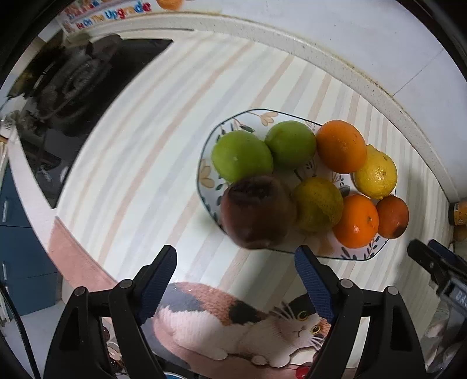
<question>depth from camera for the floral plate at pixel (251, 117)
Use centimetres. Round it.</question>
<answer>20 centimetres</answer>
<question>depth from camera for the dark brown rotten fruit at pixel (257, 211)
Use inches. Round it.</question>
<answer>5 inches</answer>
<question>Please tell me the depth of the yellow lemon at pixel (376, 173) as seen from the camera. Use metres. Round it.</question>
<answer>0.15 metres</answer>
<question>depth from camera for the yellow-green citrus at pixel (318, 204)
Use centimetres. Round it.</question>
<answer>14 centimetres</answer>
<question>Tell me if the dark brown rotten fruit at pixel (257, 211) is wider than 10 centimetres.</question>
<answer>No</answer>
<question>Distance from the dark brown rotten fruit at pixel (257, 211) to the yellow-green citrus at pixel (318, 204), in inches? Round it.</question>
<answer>2 inches</answer>
